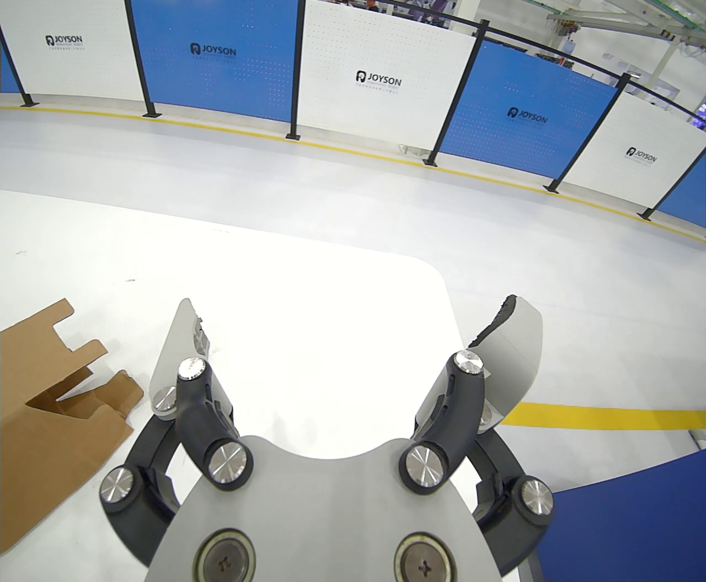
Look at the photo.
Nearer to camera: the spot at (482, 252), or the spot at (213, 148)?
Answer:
The spot at (482, 252).
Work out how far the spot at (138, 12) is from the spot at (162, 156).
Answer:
1.25m.
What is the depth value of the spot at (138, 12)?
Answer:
1.86m.
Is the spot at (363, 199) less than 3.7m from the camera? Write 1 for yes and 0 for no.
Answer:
1
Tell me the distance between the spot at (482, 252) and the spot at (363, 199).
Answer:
0.88m.
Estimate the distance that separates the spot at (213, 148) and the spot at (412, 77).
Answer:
1.72m.
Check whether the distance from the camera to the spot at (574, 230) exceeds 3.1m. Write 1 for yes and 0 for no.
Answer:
0
